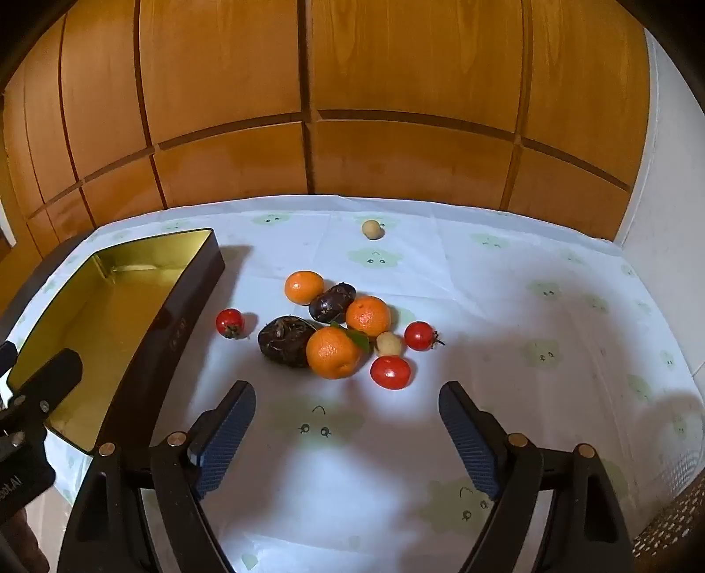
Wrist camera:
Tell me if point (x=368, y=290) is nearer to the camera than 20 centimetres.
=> No
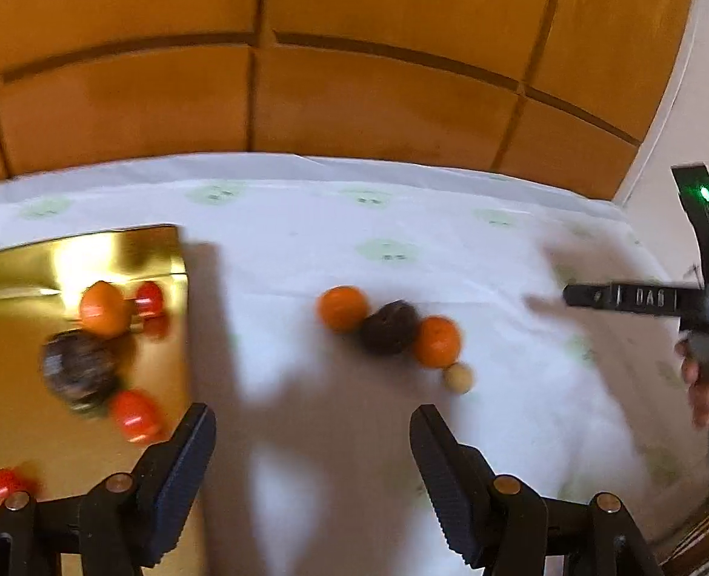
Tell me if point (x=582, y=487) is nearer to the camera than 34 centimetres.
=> Yes
